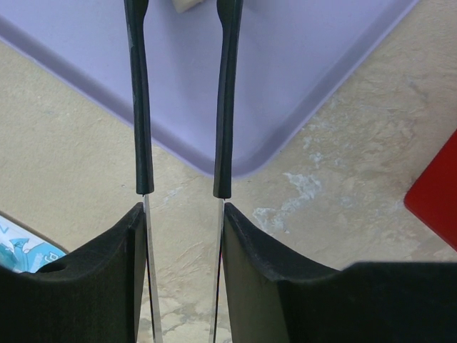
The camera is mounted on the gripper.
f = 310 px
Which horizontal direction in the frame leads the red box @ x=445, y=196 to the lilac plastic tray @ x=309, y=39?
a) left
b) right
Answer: a
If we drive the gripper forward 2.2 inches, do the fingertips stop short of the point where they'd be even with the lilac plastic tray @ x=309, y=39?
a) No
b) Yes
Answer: b
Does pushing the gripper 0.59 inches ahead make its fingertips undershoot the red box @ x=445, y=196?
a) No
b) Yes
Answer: b
